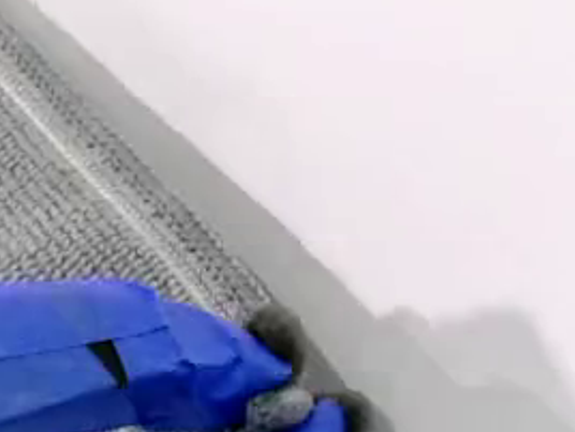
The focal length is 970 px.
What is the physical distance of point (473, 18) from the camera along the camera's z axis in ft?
0.480

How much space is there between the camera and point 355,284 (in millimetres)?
163

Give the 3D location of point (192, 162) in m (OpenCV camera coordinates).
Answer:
(-0.016, -0.009, 0.174)

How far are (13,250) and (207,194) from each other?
0.033m

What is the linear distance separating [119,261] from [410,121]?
54 mm

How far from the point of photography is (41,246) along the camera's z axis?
0.558 feet

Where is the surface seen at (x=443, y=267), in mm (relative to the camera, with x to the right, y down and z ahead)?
(25, 8, 154)

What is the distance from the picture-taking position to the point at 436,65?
15.0 cm

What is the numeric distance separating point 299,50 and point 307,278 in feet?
0.124

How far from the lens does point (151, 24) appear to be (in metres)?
0.175

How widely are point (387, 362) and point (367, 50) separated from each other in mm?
51

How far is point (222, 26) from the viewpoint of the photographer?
0.168 metres

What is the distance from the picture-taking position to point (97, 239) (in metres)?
0.168

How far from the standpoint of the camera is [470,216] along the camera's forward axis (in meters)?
0.151

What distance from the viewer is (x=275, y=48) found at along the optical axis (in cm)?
16.4

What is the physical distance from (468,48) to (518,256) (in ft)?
0.107

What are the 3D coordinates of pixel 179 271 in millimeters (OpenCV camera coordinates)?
(-18, 9, 164)
